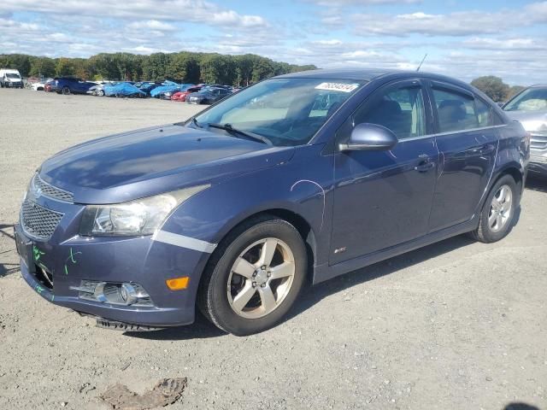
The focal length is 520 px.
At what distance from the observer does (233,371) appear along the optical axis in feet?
10.4

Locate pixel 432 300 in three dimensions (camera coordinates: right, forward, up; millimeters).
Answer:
(1293, 4273, -777)

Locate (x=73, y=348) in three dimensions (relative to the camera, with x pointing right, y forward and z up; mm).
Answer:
(-1274, 3332, -910)

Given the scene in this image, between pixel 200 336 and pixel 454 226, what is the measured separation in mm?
2756

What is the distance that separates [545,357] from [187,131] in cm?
315

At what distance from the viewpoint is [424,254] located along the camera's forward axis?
536cm

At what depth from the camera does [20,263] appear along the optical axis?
4.09 m

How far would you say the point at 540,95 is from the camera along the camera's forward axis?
9.88m

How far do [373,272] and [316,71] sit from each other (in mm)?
1985

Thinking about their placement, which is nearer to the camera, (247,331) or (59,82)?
(247,331)

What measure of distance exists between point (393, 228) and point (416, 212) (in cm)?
31

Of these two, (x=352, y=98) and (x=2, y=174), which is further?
(x=2, y=174)

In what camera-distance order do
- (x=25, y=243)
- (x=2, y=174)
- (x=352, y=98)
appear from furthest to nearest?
(x=2, y=174) → (x=352, y=98) → (x=25, y=243)

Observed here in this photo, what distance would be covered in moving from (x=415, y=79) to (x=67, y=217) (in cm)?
315

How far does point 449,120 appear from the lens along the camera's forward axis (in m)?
4.89

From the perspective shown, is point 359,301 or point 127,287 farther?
point 359,301

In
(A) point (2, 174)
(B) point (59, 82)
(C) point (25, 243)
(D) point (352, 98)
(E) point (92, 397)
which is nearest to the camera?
(E) point (92, 397)

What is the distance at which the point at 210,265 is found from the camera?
3227 millimetres

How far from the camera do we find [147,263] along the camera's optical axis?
302 centimetres

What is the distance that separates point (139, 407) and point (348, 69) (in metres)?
3.44

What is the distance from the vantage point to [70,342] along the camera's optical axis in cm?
339

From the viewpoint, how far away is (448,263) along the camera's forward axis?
5113 millimetres

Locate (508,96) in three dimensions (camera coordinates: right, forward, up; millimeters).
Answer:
(5025, 11227, 2334)
